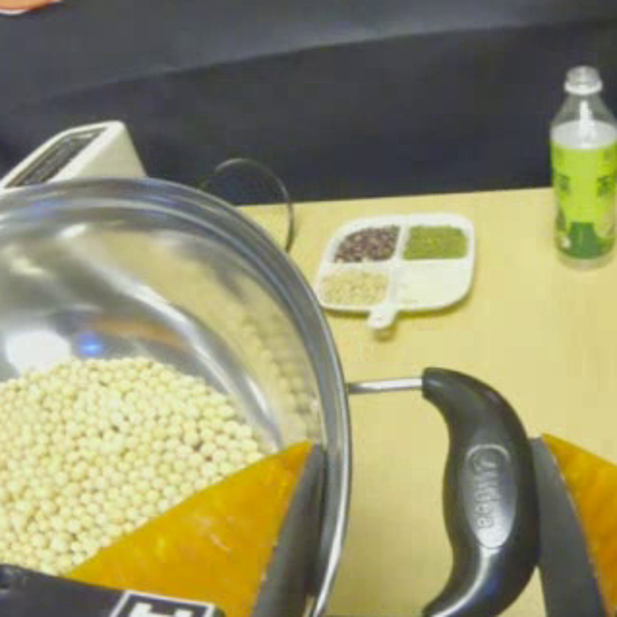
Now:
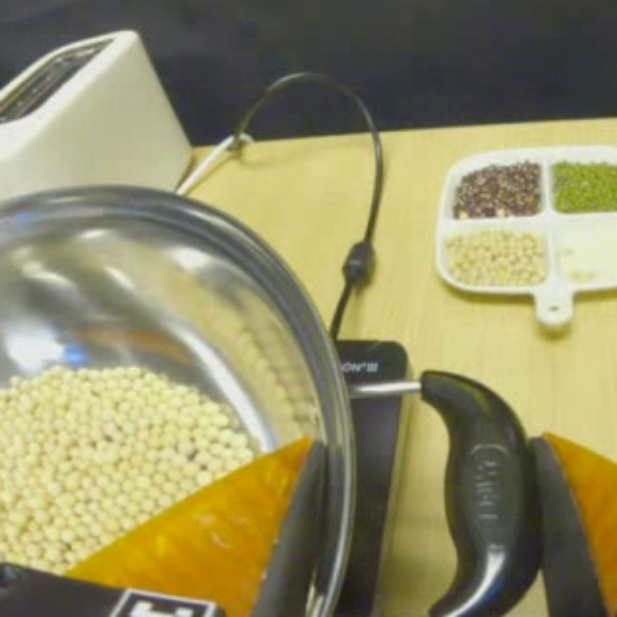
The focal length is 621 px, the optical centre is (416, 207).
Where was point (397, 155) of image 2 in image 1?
[303, 219]
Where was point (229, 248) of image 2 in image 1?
moved
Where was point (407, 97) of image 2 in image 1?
[318, 175]
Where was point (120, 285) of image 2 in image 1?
[103, 280]
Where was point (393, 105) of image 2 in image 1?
[305, 183]
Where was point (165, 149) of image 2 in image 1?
hidden
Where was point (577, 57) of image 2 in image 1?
[453, 141]
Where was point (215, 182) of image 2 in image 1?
hidden
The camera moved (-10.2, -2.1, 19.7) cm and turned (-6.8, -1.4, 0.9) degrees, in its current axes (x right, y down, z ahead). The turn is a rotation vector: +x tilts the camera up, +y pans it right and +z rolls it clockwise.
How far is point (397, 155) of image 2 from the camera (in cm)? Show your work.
Match in image 1: (303, 219)
Lens distortion: too large to triangulate
Depth ≈ 54.9 cm
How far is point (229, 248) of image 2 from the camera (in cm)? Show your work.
Match in image 1: it moved, so can't triangulate
Depth ≈ 20.3 cm
